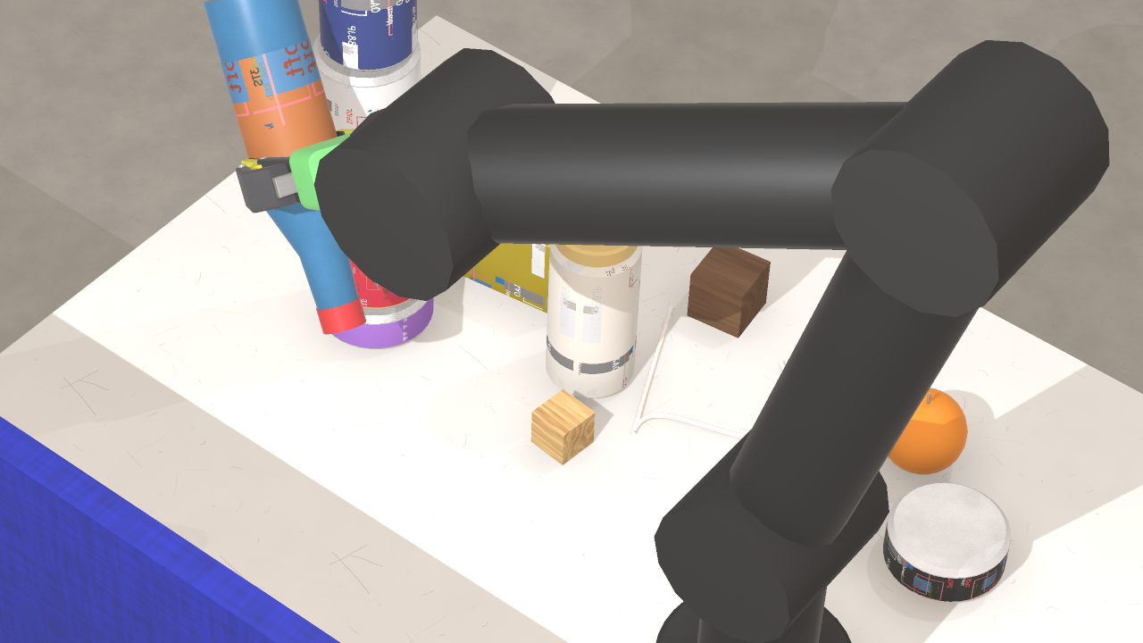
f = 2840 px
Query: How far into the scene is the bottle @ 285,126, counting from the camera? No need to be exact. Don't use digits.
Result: One hundred eighty-three centimetres
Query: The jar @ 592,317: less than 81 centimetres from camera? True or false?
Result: False
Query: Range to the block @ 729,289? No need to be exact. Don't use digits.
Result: Two hundred eight centimetres
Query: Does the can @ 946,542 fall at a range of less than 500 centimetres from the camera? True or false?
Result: True
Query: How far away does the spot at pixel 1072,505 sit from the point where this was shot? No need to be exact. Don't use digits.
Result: Two hundred centimetres
